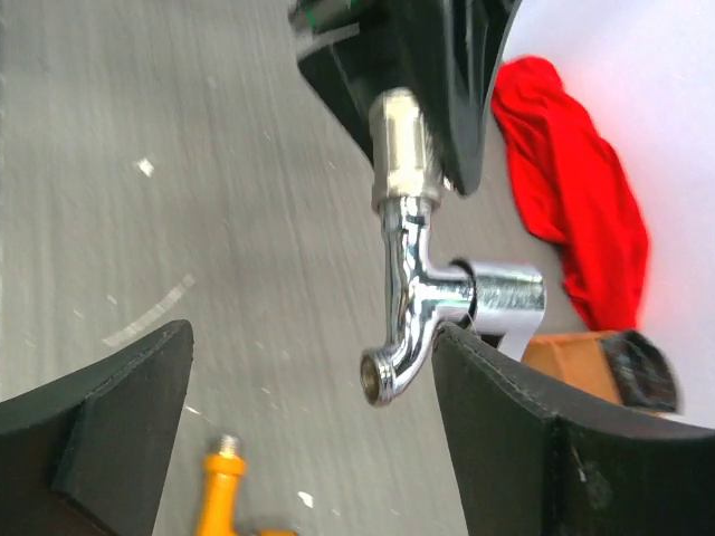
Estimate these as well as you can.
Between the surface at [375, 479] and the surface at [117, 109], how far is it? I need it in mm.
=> approx 361 mm
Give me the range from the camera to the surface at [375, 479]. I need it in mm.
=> Around 386 mm.
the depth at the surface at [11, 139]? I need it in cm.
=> Somewhere near 32 cm.
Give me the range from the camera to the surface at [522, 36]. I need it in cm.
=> Roughly 82 cm from the viewpoint.
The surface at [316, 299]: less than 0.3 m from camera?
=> No.
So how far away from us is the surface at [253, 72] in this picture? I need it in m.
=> Estimated at 0.48 m.
